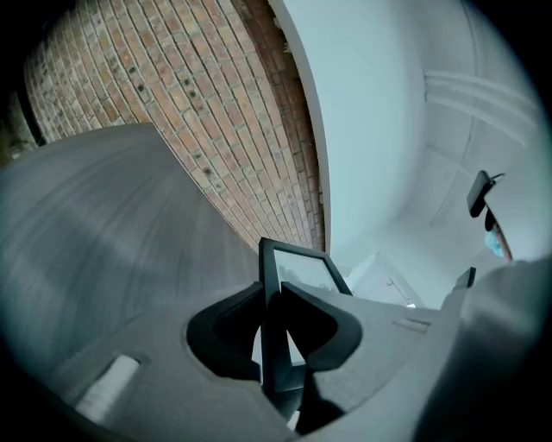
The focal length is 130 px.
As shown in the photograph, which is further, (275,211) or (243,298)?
(275,211)

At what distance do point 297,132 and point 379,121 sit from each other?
549 mm

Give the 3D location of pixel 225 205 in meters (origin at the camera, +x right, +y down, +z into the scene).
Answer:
(-0.291, -0.088, 0.757)

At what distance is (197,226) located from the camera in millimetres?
471

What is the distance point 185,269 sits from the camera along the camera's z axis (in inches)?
12.05

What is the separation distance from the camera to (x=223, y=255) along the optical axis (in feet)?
1.847

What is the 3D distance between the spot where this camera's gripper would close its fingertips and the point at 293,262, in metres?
0.040

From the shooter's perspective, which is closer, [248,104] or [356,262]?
[248,104]

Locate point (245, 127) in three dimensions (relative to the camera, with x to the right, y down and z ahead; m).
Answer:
(-0.134, -0.443, 0.535)

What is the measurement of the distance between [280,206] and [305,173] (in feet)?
0.923

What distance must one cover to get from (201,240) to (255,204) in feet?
1.466

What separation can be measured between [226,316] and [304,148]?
2.699 ft

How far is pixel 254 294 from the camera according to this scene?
0.089 metres

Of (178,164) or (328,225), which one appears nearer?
(178,164)

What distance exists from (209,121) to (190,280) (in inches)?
24.85

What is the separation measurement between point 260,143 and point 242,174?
0.625ft

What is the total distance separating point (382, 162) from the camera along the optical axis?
2.572ft

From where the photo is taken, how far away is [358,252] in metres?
1.546

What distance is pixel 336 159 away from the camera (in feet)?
2.131

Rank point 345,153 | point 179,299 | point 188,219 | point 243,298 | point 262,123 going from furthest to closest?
point 345,153 → point 262,123 → point 188,219 → point 179,299 → point 243,298

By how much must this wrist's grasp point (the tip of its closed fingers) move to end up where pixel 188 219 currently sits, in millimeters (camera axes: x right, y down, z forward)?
(-319, -56, 317)

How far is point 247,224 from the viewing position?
0.904 meters

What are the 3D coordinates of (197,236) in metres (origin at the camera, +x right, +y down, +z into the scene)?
(-0.279, 0.060, 0.433)

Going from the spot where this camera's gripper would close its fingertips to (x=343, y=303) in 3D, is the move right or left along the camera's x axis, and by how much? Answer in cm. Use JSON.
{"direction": "right", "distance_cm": 3.5}

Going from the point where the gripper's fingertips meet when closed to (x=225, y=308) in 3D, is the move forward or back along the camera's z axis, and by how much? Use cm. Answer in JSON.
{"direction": "back", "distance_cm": 4.6}

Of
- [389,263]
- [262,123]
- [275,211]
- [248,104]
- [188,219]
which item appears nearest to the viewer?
[188,219]

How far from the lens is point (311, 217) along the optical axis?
1.110 meters
